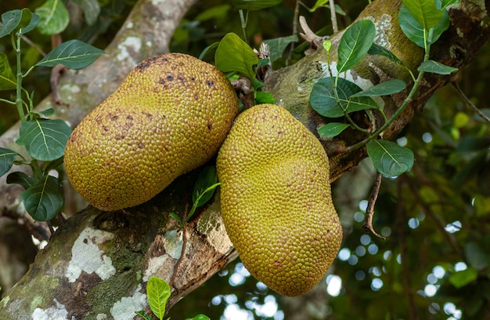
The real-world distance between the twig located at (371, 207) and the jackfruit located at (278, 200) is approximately 0.8 feet.
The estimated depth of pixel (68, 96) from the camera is 6.8 feet.
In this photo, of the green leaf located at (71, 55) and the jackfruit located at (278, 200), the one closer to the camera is the jackfruit.
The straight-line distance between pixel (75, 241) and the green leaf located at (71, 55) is 1.2 feet.
